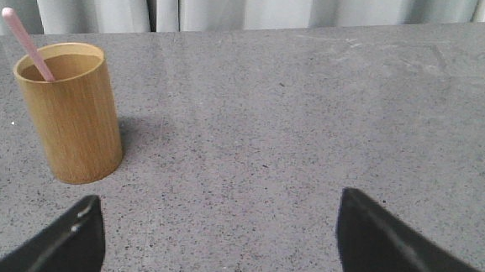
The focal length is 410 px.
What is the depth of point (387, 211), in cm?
9.7
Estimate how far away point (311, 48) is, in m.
0.691
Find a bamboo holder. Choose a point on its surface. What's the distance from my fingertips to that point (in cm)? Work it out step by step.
Where the fingertips would meet: at (229, 222), depth ~ 11.7 cm
Bamboo holder: at (71, 108), depth ~ 38.6 cm
Ahead = object depth - fingertip depth = 38.6 - 11.7 = 26.9 cm
Right of the fingertips ~ -14.0 cm
Down from the fingertips ~ -3.3 cm
Total distance = sqrt(ahead**2 + right**2 + down**2) = sqrt(26.9**2 + (-14.0)**2 + (-3.3)**2) = 30.5 cm
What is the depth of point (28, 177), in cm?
45.2
